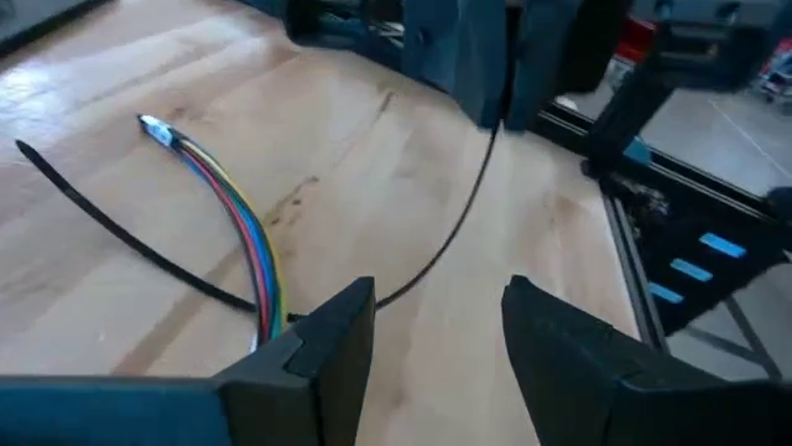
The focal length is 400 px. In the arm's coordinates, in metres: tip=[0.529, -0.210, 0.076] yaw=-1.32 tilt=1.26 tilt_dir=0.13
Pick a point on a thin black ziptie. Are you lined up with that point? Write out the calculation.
Thin black ziptie: pixel (465, 209)
Going straight down, the gripper lands at: (354, 421)
Error right in the image: about 0.065 m
Error up in the image: about 0.156 m
Image right, in the arm's axes = (cos(yaw), sin(yaw)) = (cos(-1.32), sin(-1.32)) = (0.248, -0.969)
Image up, in the arm's axes = (-sin(yaw), cos(yaw)) = (0.969, 0.248)
Move = error right * image right + error up * image up = 0.065 * (0.248, -0.969) + 0.156 * (0.969, 0.248) = (0.167, -0.024) m
New position = tip + move = (0.529, -0.210) + (0.167, -0.024) = (0.696, -0.234) m
Length of the move = sqrt(0.167^2 + (-0.024)^2) = 0.169 m
Lined up (within 0.02 m)? 0.169 >= 0.02, so no
